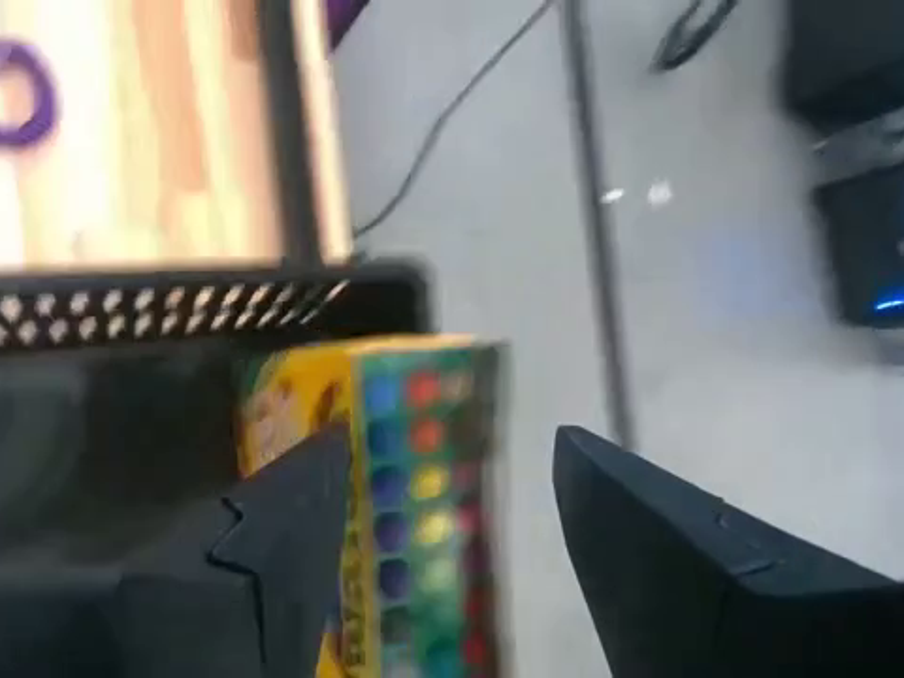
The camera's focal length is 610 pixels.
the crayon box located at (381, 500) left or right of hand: Left.
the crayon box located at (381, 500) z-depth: 103 mm.
